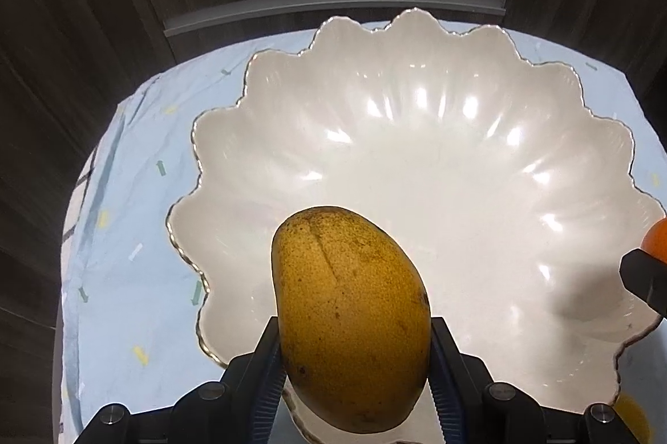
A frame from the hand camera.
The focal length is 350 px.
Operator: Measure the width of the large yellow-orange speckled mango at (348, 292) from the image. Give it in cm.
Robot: Close to 4 centimeters.
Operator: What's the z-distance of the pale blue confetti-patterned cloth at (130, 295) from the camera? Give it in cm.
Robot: Its depth is about 20 centimeters.
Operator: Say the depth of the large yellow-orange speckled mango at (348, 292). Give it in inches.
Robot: Its depth is about 4 inches.
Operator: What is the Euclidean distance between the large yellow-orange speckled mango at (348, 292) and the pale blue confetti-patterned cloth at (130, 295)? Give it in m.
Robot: That's roughly 0.19 meters.
